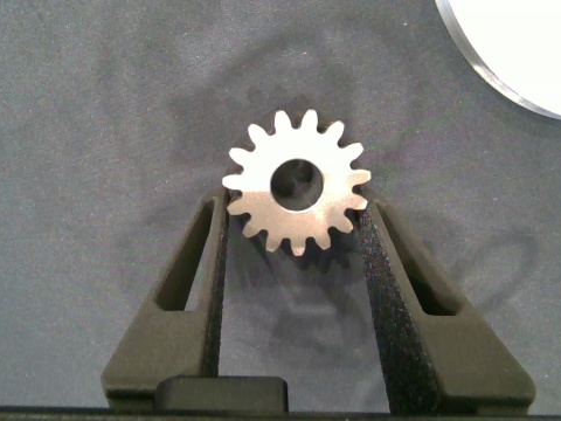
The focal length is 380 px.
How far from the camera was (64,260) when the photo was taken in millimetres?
132

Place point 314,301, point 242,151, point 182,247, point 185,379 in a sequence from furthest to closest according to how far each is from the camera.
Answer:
point 314,301 → point 242,151 → point 182,247 → point 185,379

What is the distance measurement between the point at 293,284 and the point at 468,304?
0.071 meters

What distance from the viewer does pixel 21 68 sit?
0.116 meters

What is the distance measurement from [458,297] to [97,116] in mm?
117

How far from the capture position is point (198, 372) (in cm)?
6.6

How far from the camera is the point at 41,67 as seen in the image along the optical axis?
117 millimetres

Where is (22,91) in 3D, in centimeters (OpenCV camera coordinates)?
(-8.4, -3.9, 11.8)

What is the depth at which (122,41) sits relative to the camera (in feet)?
0.385

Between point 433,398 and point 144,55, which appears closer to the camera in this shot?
point 433,398

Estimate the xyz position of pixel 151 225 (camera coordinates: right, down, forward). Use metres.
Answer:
(-0.046, 0.005, 0.132)

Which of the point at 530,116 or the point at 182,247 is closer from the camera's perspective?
the point at 182,247

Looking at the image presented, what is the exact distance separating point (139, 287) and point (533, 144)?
0.150 meters

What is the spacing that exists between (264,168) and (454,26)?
2.95 inches

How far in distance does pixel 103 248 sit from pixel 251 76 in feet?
0.261

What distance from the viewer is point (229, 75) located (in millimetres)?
122

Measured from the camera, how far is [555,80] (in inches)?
4.97

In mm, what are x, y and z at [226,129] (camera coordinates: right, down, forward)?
(-18, -27, 126)

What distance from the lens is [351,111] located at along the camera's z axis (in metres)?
0.128

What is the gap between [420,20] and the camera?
12.4 cm

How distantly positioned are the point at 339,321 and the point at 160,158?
0.090m

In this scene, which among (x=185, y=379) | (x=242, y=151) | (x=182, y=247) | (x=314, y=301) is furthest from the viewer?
(x=314, y=301)
